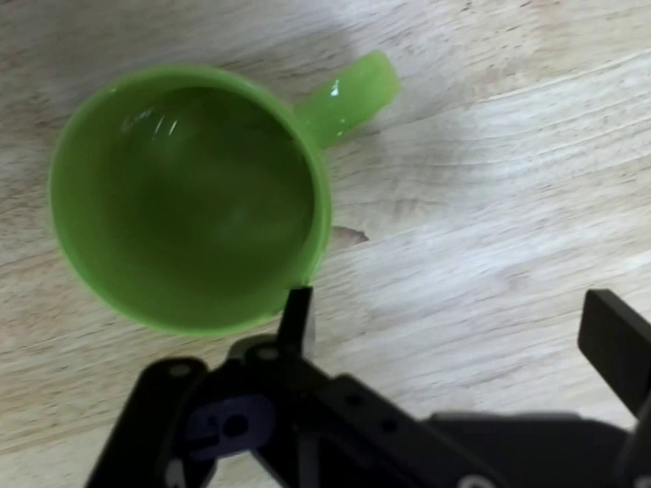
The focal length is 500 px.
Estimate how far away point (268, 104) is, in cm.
14.5
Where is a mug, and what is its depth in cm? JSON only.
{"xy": [190, 187], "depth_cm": 23.5}
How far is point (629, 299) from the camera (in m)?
0.27
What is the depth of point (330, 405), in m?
0.09
